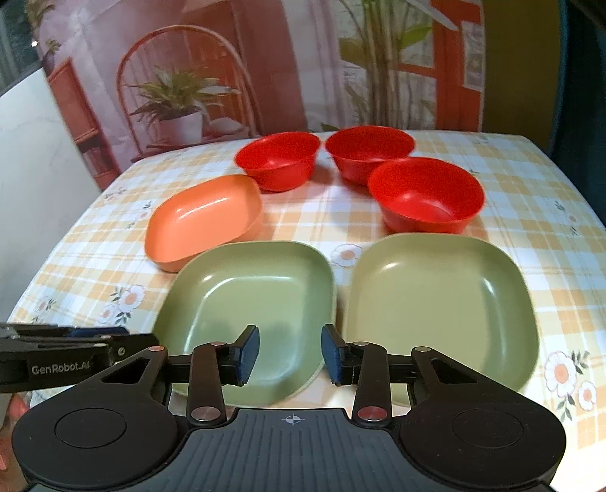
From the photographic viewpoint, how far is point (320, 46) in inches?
17.32

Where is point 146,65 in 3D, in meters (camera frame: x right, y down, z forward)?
(-0.367, -0.510, 0.516)

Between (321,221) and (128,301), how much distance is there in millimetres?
240

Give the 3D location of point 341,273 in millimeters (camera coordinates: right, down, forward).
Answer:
(46, 7, 259)

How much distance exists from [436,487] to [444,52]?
2.051 ft

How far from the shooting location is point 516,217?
0.256 metres

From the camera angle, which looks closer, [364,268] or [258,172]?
[364,268]

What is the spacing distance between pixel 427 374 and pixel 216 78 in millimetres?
689

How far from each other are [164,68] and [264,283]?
63.4 centimetres

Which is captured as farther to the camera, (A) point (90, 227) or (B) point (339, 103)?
(B) point (339, 103)

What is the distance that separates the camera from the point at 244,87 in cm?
54.8

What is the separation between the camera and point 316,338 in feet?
0.709

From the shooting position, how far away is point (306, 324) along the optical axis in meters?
0.228

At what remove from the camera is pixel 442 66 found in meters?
0.393

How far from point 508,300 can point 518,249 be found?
0.299 feet

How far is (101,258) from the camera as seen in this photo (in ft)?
1.186

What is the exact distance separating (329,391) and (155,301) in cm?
20.3

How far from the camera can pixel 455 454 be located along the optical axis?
39mm

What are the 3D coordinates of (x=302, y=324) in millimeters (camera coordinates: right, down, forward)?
(10, 48, 229)

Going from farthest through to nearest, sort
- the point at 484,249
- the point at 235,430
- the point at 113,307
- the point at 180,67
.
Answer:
the point at 180,67, the point at 113,307, the point at 484,249, the point at 235,430

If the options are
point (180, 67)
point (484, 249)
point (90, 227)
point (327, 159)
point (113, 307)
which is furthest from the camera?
point (180, 67)

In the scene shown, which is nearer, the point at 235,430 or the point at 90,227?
the point at 235,430

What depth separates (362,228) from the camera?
293 millimetres
